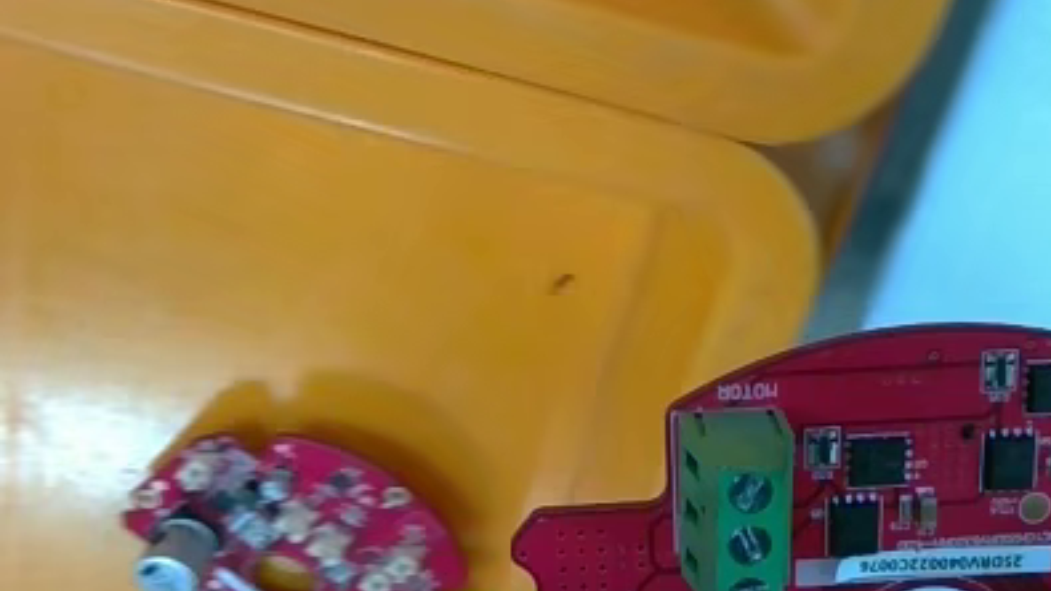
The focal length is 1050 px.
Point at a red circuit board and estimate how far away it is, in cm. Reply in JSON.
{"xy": [357, 541], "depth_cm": 27.7}
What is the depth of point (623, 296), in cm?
26.3
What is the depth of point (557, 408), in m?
0.277
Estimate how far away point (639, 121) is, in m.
0.177
